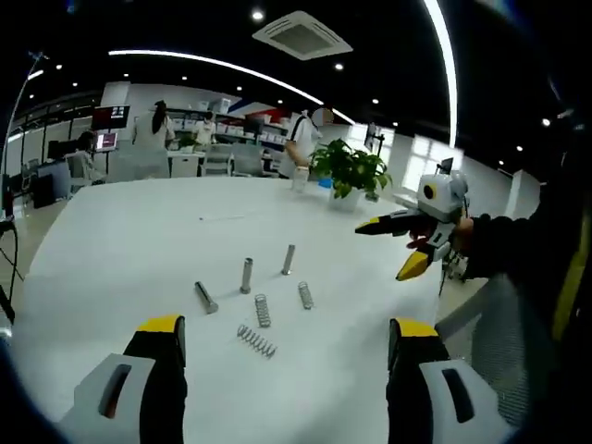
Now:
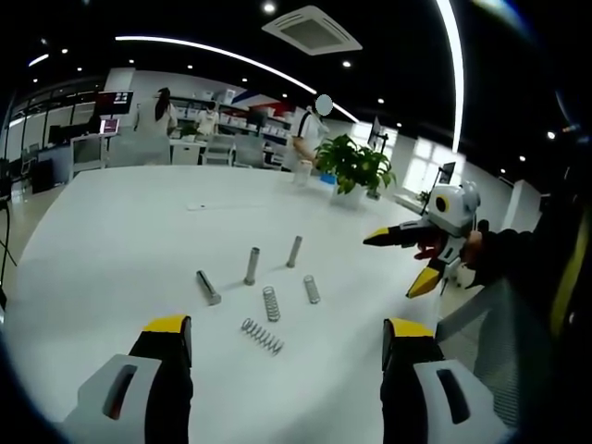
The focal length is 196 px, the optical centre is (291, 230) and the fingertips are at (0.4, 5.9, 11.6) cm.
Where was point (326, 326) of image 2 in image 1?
[320, 331]
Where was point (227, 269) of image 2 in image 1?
[224, 279]
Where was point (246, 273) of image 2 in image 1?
[242, 282]
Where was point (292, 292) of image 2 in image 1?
[286, 299]
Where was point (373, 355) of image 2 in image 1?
[368, 357]
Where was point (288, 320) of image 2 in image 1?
[281, 326]
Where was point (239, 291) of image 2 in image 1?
[235, 300]
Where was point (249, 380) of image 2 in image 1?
[244, 385]
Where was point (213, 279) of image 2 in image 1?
[210, 289]
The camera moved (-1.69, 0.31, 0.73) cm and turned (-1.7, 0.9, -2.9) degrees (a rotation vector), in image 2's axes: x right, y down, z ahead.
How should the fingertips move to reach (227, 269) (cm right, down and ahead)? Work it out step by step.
Same point in image 1: (224, 279)
Lens distortion: small
Without the rotation = (224, 279) rotated by (1.7, -0.9, 2.9) degrees = (219, 270)
Parallax in x = 219 - 227 = -8 px, too small to triangulate
Depth by eye ~ 28.8 cm
Right of the camera ~ -9.9 cm
Down from the camera ~ 6.1 cm
Offset = (right, down, depth) - fingertips = (-9.9, 6.1, 28.8) - (0.4, 5.9, 11.6) = (-10.3, 0.2, 17.2) cm
Between the fingers? no
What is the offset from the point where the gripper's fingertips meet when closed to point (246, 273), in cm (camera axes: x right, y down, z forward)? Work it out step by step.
Same point in image 1: (242, 282)
Lens distortion: small
Without the rotation = (242, 282) rotated by (1.7, -0.9, 2.9) degrees = (237, 273)
Parallax in x = 237 - 246 = -9 px, too small to triangulate
Depth by eye ~ 27.0 cm
Right of the camera ~ -6.4 cm
Down from the camera ~ 6.1 cm
Offset = (right, down, depth) - fingertips = (-6.4, 6.1, 27.0) - (0.4, 5.9, 11.6) = (-6.8, 0.2, 15.4) cm
Between the fingers? no
